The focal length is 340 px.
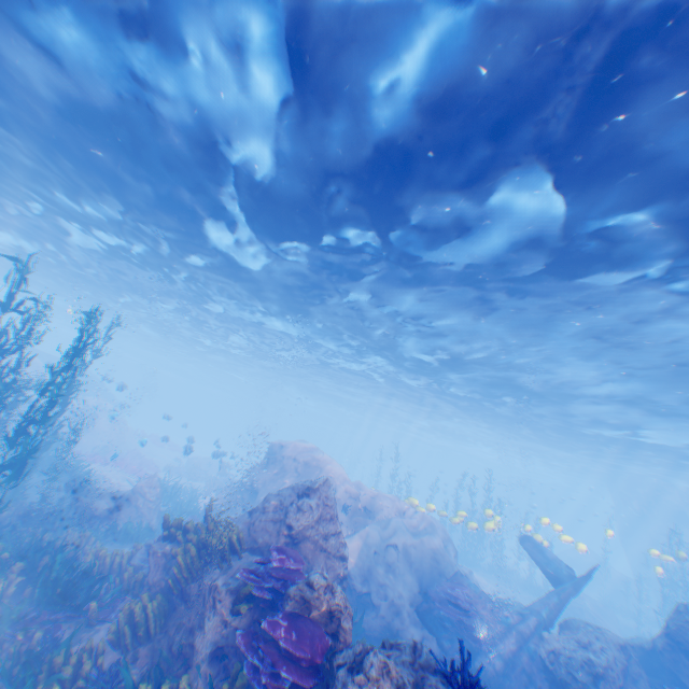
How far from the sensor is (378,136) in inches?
326

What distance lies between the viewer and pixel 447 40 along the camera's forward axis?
6.12 m

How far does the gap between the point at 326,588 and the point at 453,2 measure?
9.77 m

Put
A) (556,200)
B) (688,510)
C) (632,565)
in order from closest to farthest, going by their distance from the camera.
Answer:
(556,200), (688,510), (632,565)

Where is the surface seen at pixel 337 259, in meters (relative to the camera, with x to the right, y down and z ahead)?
(-0.29, -3.46, 14.09)

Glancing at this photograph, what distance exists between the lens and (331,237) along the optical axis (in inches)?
501

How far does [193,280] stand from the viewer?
2112cm

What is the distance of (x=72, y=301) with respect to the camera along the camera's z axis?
3856 centimetres

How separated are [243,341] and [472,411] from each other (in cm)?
2251

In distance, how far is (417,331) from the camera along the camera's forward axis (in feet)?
60.6

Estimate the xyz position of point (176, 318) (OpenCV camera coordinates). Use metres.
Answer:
(-15.44, -2.42, 31.58)

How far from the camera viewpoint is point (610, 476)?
41938 mm

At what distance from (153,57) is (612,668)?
2009 cm

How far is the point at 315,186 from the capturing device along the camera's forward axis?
34.4 ft

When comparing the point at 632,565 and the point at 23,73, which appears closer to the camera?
the point at 23,73

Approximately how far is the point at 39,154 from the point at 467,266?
54.6 feet

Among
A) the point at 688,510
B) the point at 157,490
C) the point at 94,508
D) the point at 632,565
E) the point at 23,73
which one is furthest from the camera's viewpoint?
the point at 632,565

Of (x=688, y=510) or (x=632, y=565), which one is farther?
(x=632, y=565)

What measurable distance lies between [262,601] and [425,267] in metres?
10.9

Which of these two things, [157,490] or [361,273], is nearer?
[361,273]

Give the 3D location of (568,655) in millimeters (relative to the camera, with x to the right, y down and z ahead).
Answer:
(6526, 9030, 10016)

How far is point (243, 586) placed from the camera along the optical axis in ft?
20.7

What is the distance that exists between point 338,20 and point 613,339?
14.3 metres
